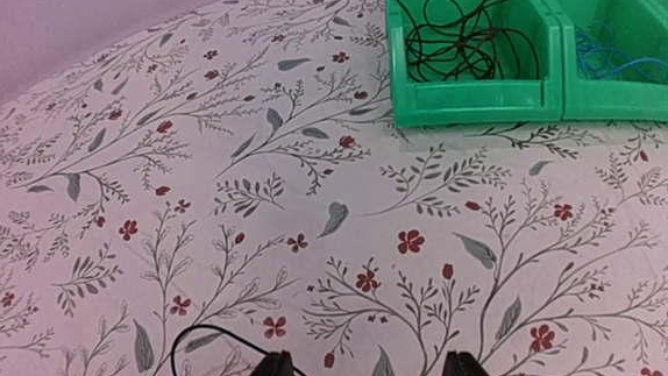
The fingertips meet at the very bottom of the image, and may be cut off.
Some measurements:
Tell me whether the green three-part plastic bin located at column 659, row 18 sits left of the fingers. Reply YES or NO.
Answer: NO
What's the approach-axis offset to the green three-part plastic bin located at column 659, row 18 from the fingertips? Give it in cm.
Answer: approximately 22.6 cm
